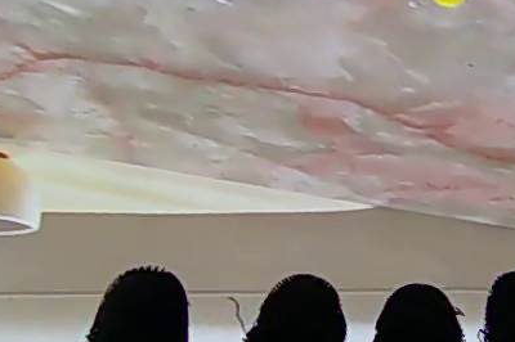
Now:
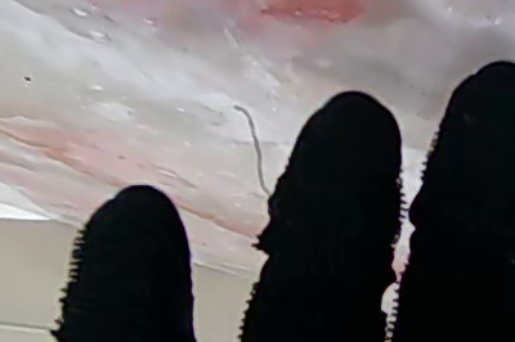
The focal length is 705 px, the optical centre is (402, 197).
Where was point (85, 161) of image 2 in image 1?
[458, 133]
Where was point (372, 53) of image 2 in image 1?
out of view
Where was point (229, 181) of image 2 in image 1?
out of view
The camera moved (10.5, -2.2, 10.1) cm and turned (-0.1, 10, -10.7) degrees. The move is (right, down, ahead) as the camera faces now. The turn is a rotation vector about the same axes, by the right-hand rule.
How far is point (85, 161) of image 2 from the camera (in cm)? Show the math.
Match in image 1: (458, 133)
Lens distortion: small
Corrected for the turn = (458, 133) rotated by (0.1, -10, 10.7) degrees = (346, 132)
Shift in x = 346 - 85 = 261 px
Pixels from centre = 346 - 402 = -56 px
Depth = (focal length · move right - pixels from centre · move ahead) / shift = (705 · 10.5 - (-56) · 10.1) / 261 = (7402.5 - (-565.6)) / 261 = 7968.1 / 261 = 30.5 cm
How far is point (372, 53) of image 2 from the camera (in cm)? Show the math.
Match in image 1: out of view, so can't triangulate
Depth by eye ≈ 15.8 cm
